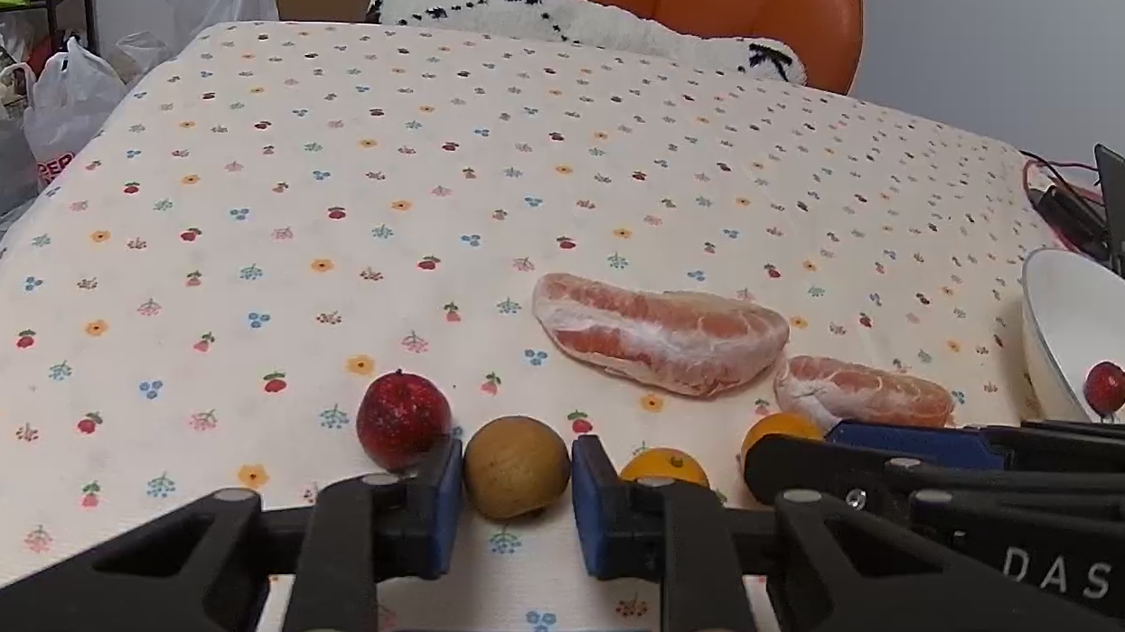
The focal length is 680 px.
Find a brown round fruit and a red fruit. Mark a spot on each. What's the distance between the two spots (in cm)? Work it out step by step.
Brown round fruit: pixel (515, 464), depth ≈ 15.2 cm
Red fruit: pixel (404, 412), depth ≈ 16.1 cm
Offset in the image plane ≈ 2.9 cm
Depth offset = 16.1 - 15.2 = 0.9 cm
Total distance = √(offset in the image plane² + depth offset²) = √(2.9² + 0.9²) = 3.0 cm
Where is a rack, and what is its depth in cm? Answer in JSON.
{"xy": [88, 0], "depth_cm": 131.1}
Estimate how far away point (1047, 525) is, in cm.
7.6
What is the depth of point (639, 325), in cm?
20.2
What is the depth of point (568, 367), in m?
0.208
